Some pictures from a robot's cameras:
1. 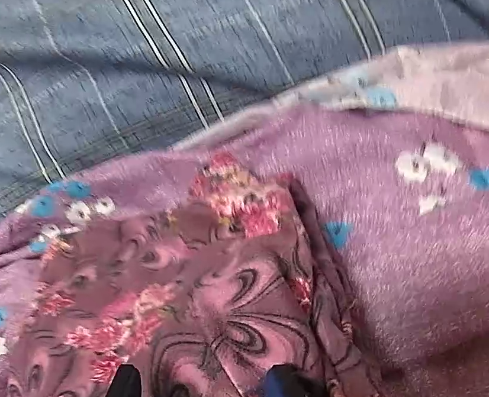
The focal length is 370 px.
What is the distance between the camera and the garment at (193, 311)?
0.129 meters
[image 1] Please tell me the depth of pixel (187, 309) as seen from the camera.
0.131 meters
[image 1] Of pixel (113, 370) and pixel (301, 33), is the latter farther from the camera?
yes
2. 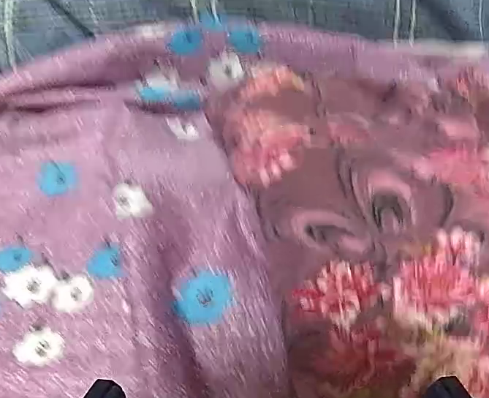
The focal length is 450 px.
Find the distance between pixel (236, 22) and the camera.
0.287 meters
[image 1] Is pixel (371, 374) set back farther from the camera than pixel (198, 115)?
no
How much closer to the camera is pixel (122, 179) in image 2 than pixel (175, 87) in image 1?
0.054 meters
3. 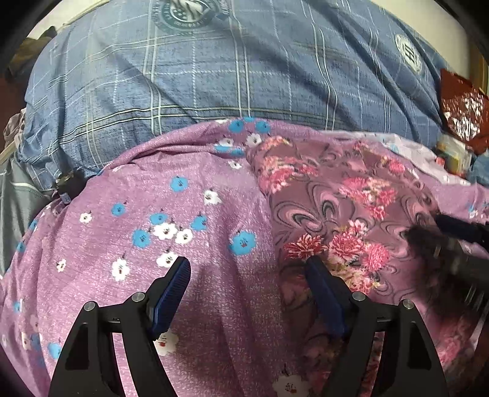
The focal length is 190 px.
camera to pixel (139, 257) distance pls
0.145 meters
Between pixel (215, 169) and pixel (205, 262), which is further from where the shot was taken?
pixel (215, 169)
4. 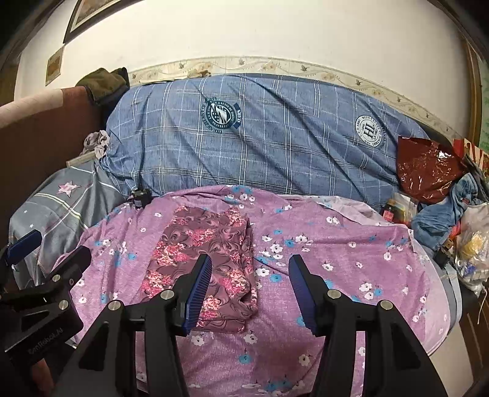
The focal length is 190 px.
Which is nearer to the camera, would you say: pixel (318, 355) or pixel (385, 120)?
pixel (318, 355)
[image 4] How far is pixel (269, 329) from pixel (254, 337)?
0.028 meters
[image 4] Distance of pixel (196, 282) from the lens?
0.091 meters
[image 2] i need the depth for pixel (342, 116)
0.211 meters
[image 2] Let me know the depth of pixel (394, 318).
0.124 meters
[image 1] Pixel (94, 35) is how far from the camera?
0.259 meters
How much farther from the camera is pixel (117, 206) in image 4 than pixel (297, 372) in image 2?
0.383 meters
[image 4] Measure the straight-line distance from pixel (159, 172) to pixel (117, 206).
0.185 meters
